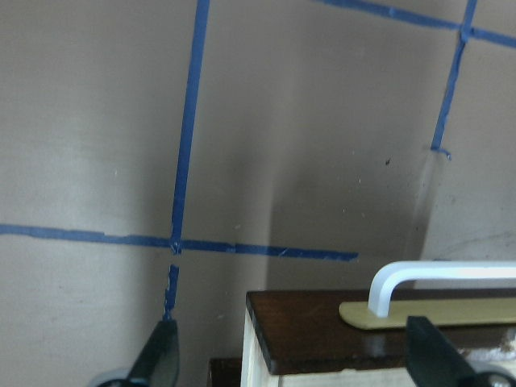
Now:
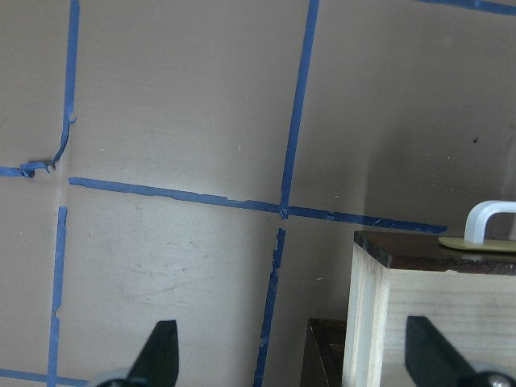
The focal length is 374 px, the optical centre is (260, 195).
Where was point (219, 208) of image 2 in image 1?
[95, 245]
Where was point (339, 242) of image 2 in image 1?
[241, 276]
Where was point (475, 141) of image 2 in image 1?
[387, 163]
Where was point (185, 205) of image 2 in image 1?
[50, 244]
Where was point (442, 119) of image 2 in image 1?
[353, 139]
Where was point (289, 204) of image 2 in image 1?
[181, 237]
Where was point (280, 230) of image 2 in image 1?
[173, 267]
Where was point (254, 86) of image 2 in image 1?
[132, 97]
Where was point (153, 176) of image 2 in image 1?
[2, 209]
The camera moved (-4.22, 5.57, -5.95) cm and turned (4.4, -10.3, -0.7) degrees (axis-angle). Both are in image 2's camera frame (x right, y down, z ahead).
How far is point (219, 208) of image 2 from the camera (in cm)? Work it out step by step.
Match in image 1: (95, 245)
Lens distortion: small
Without the rotation = (95, 245) rotated by (-4.4, 10.3, 0.7) degrees = (168, 269)
Shift in y = 269 − 208 = 61 px
Pixels from centre = 269 − 195 = 74 px
Depth = (focal length × move down − pixels from centre × move ahead) / shift = (374 × 5.57 − 74 × (-5.95)) / 61 = (2083.18 − (-440.3)) / 61 = 2523.48 / 61 = 41.4 cm
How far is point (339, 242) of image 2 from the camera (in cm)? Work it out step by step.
Match in image 1: (241, 276)
Lens distortion: small
Without the rotation = (241, 276) rotated by (-4.4, 10.3, 0.7) degrees = (308, 308)
Shift in y = 308 − 242 = 66 px
Pixels from centre = 308 − 195 = 113 px
Depth = (focal length × move down − pixels from centre × move ahead) / shift = (374 × 5.57 − 113 × (-5.95)) / 66 = (2083.18 − (-672.35)) / 66 = 2755.53 / 66 = 41.8 cm
